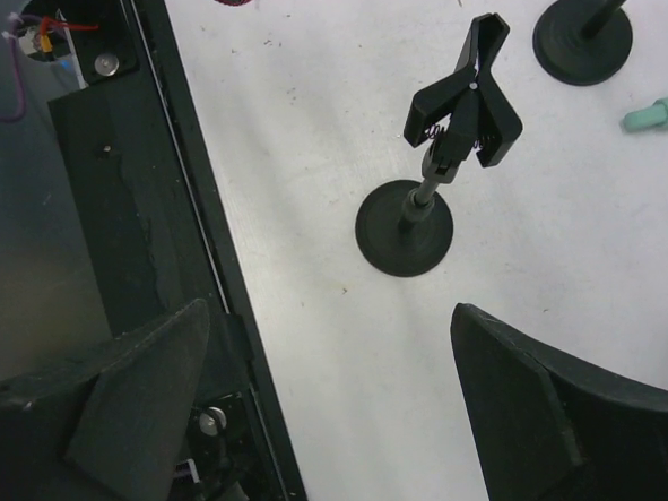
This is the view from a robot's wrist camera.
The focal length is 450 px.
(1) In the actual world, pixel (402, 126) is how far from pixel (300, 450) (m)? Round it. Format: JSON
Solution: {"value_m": 0.39}
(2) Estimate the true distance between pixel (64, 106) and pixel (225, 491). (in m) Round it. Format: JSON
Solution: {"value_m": 0.49}
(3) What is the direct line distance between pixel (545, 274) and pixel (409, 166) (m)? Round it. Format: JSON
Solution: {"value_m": 0.19}
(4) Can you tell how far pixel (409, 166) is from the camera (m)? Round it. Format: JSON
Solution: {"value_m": 0.52}
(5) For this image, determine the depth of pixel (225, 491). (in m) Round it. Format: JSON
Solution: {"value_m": 0.37}
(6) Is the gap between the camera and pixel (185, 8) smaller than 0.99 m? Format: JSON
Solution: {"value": true}
